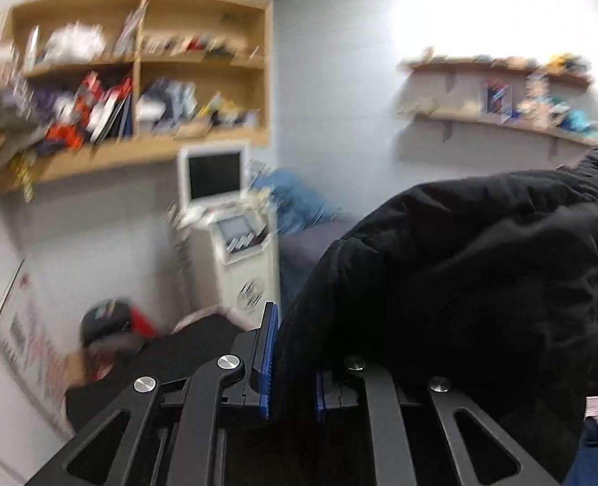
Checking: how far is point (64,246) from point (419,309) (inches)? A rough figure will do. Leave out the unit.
66

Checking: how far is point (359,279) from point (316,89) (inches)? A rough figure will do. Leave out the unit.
97

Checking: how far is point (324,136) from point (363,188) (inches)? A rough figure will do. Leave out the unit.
23

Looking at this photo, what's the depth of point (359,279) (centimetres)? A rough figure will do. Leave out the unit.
9

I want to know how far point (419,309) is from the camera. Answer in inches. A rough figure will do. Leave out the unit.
3

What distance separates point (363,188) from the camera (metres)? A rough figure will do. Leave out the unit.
2.17

